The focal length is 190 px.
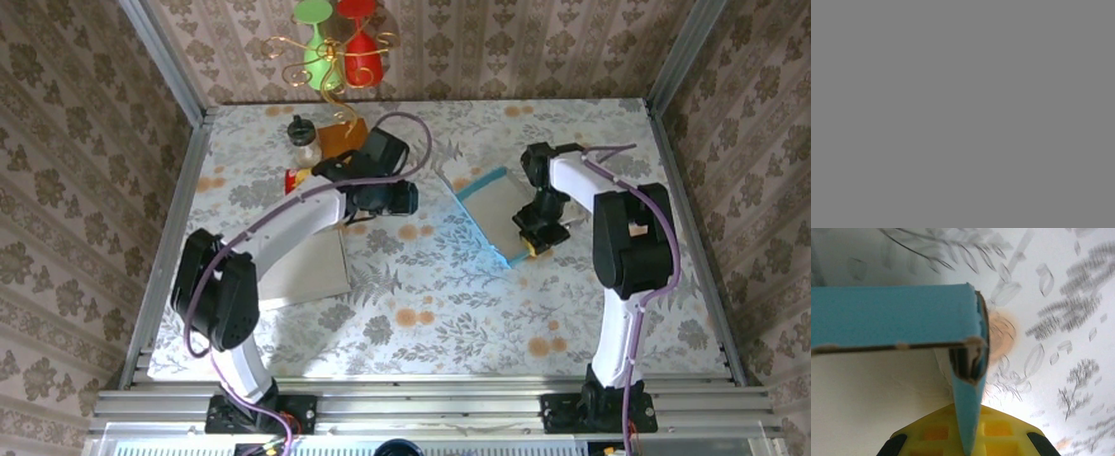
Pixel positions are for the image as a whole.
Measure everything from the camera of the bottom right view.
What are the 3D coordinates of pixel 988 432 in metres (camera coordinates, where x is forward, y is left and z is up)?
(0.072, -0.009, -0.035)

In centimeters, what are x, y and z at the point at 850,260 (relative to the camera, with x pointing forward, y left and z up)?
(6.2, 3.8, 2.7)

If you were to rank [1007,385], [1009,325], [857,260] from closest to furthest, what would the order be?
[857,260]
[1009,325]
[1007,385]

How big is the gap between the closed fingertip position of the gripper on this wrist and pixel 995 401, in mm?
25

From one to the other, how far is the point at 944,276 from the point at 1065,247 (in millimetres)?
46

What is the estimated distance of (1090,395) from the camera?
0.392 ft

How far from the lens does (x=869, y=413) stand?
0.106 metres

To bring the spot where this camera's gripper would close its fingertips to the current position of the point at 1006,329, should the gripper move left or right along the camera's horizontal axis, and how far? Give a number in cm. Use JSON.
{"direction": "right", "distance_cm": 1.8}

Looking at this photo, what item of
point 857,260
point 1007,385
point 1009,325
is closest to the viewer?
point 857,260

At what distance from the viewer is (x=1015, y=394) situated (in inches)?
4.32

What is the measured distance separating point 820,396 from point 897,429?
0.155ft

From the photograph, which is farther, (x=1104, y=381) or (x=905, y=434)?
(x=1104, y=381)

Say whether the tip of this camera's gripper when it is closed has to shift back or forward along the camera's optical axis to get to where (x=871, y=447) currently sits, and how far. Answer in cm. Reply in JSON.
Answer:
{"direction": "forward", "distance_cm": 3.1}

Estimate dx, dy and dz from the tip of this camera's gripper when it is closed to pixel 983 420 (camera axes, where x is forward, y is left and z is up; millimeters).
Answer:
(-21, -6, 5)

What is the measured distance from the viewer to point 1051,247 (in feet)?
0.220

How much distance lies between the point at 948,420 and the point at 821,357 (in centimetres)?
6.2

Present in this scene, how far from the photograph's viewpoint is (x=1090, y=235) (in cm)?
6.7

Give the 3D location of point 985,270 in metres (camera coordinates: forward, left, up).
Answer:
(0.069, -0.008, 0.026)

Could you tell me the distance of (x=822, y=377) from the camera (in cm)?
8.7

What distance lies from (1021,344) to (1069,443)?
12.1 cm

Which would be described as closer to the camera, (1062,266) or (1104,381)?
(1062,266)

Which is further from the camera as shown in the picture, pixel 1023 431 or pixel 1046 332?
pixel 1046 332

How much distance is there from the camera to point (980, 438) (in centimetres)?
6.1

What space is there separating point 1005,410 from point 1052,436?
59 mm

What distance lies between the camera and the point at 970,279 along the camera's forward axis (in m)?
0.070

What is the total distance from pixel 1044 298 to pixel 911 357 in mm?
64

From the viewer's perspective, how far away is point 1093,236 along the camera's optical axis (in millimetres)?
67
